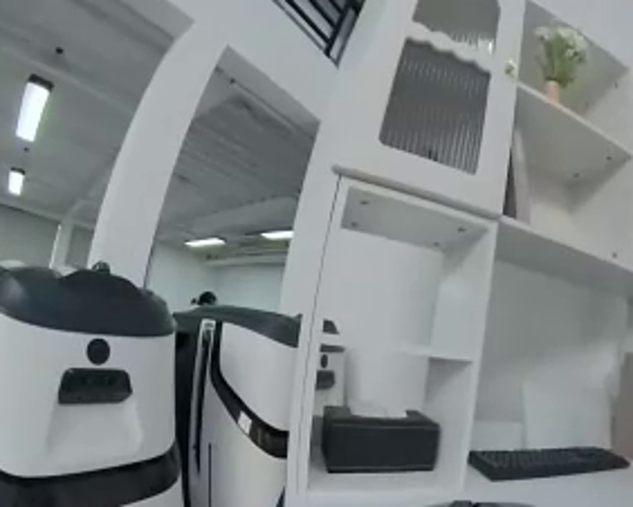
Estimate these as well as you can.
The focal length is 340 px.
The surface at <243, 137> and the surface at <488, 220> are 9.8 ft apart.
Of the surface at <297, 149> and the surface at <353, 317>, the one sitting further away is the surface at <297, 149>.
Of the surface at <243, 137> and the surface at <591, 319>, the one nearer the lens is the surface at <591, 319>.
